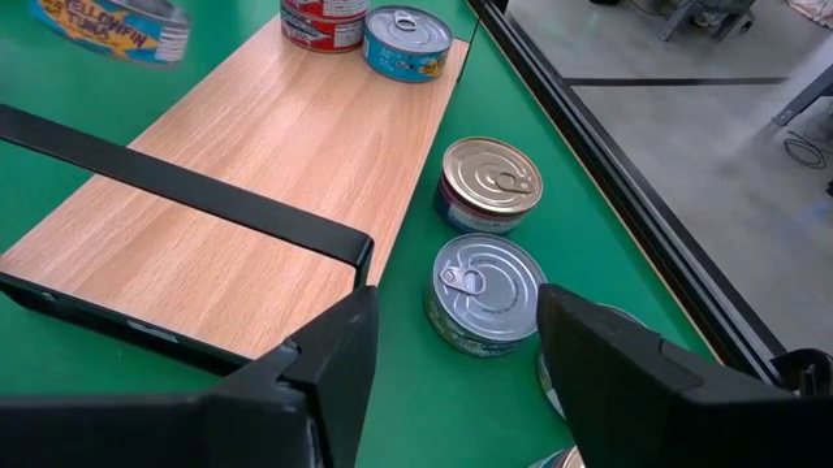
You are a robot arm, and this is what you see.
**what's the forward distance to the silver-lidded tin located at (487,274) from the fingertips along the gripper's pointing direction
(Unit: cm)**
18.3 cm more.

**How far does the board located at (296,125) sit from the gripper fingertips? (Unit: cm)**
Looks like 27.1 cm.

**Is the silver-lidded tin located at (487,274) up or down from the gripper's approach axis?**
Go down.

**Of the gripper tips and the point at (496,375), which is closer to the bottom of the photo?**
The point at (496,375) is closer to the bottom edge than the gripper tips.

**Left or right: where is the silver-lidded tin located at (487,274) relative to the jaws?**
That's right.

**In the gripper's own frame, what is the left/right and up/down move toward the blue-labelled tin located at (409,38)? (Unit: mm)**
Move the gripper 14 mm to the left and 89 mm up.

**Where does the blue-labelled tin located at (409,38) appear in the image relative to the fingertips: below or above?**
The blue-labelled tin located at (409,38) appears above the fingertips in the image.

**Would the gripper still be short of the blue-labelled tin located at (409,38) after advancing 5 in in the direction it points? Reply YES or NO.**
YES

